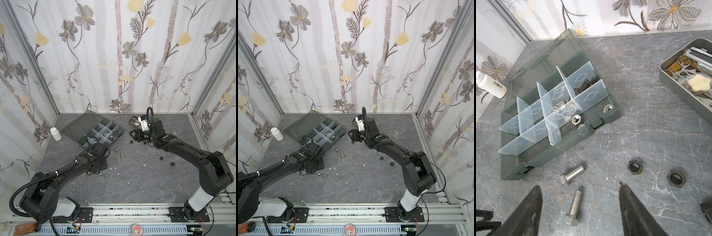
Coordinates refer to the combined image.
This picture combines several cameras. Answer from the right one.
Question: Depth estimate for the organizer box at 569,144, please. I need it in centimeters. Number only.
Answer: 28.6

Question: How far across, left or right, is the organizer box at 569,144 from the jaws, in centimeters? Number only. Use signs: + is right.
Answer: -1.7

